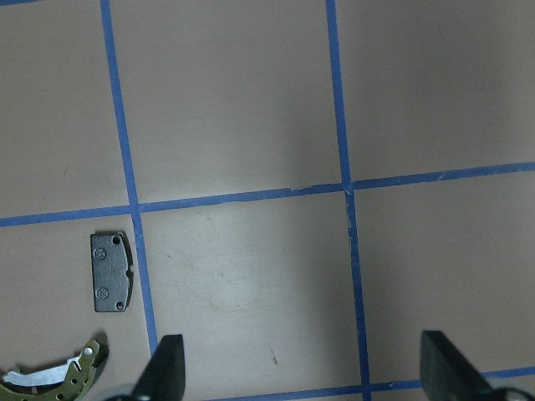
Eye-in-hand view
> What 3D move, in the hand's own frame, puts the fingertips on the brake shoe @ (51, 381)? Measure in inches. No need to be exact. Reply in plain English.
To get to the brake shoe @ (51, 381): 10 inches left, 7 inches down and 10 inches forward.
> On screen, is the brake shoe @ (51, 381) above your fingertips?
No.
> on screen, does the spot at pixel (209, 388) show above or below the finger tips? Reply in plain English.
In the 2D image, the spot at pixel (209, 388) is below the finger tips.
